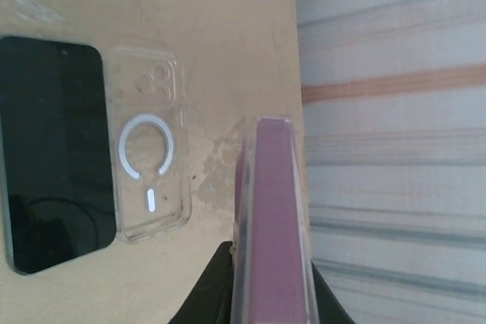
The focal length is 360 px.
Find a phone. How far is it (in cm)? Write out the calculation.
Location: (48, 83)
Endpoints: (43, 40), (63, 262)
Size in the image = sqrt((63 - 43)^2 + (262 - 40)^2) = 223 px
True size: about 14.6 cm
Depth = focal length * true size / size in the image = 360 * 14.6 / 223 = 23.6 cm
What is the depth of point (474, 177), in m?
0.48
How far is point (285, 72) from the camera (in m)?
0.51
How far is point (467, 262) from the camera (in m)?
0.50
